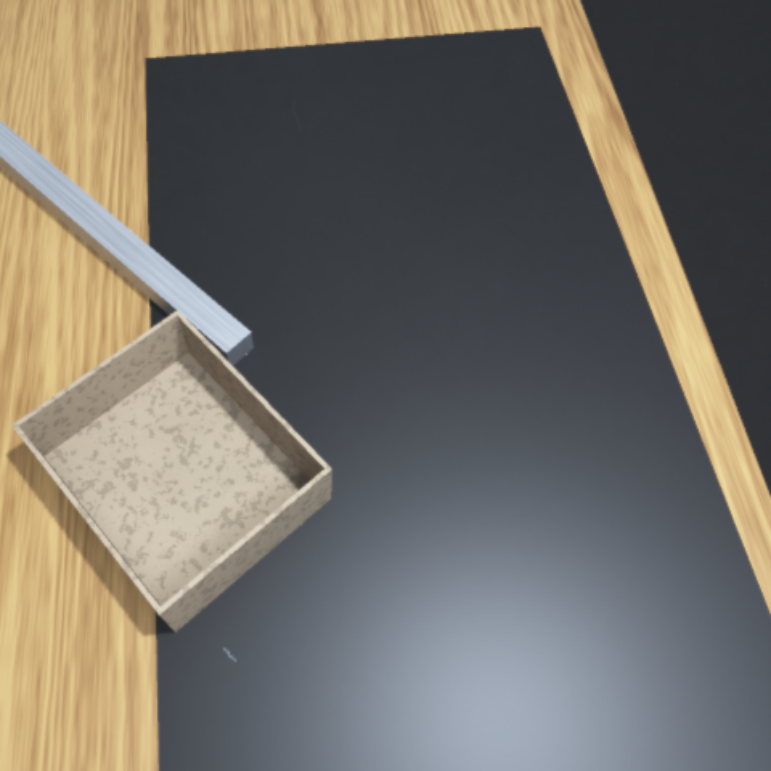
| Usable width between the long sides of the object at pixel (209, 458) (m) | 0.071 m |
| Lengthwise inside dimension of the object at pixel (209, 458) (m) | 0.086 m |
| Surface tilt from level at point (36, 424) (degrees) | 89 degrees |
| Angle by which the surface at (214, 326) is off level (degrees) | 1 degree |
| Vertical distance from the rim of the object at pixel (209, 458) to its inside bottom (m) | 0.029 m |
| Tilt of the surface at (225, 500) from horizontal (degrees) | 0 degrees |
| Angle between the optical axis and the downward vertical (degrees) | 28 degrees |
